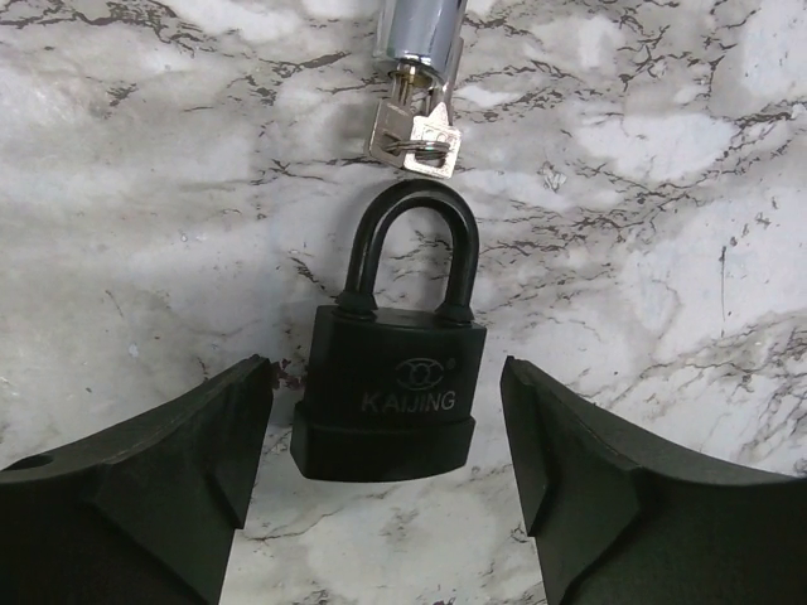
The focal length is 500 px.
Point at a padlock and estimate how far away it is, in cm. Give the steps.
Position in the image: (382, 415)
Opposite edges: (376, 481), (417, 180)
Size in the image = sqrt((417 - 376)^2 + (481 - 180)^2) = 304 px
Real size ≈ 8.9 cm
Depth = focal length * real size / size in the image = 500 * 8.9 / 304 = 14.6 cm
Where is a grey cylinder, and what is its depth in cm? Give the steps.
Position in the image: (419, 30)
Opposite edges: (379, 22), (454, 41)
Size in the image = sqrt((454 - 379)^2 + (41 - 22)^2) = 77 px
Real size ≈ 2.0 cm
Depth = focal length * real size / size in the image = 500 * 2.0 / 77 = 13.0 cm
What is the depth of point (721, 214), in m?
0.21
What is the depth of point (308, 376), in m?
0.15
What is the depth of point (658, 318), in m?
0.21
